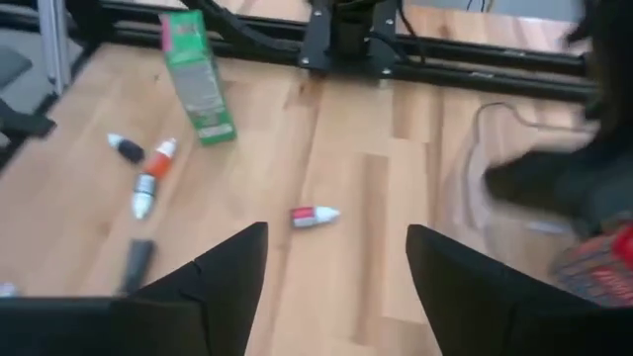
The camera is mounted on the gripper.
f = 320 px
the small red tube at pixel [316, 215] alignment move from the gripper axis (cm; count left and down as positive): 0.9, 8.9
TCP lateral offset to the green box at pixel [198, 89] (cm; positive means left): 12.2
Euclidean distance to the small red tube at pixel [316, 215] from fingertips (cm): 21.1
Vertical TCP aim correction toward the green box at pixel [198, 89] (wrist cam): up
